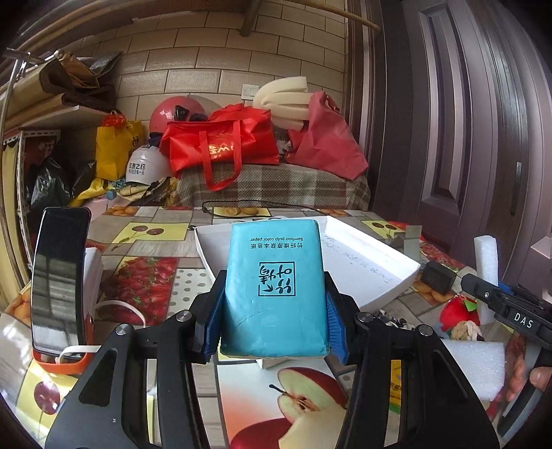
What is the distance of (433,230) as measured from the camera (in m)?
0.68

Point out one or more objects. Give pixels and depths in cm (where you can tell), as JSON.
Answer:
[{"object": "phone", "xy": [57, 280]}, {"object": "strawberry toy", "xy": [455, 313]}, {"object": "white tray", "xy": [373, 273], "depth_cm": 33.4}, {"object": "teal tissue pack", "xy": [274, 287], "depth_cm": 9.2}]

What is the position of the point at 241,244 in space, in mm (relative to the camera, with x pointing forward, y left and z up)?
(106, 16, -9)

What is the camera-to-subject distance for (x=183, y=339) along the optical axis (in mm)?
63

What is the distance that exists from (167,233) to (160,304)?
0.743 feet

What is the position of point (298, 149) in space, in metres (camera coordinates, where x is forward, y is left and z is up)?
(0.771, -0.097, 0.292)

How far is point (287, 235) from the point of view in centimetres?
10.6

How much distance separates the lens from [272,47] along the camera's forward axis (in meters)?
0.83

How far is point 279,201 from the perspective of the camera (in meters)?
0.76

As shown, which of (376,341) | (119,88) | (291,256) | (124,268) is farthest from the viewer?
(119,88)

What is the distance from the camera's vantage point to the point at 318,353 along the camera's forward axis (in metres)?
0.08

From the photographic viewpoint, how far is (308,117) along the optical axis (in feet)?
2.50

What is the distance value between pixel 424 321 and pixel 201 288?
1.029ft

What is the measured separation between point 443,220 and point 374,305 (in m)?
0.69

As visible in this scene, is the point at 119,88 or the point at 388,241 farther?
the point at 119,88

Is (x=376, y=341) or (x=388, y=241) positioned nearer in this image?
(x=376, y=341)

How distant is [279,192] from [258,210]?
167 millimetres

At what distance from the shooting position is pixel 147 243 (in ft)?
1.17
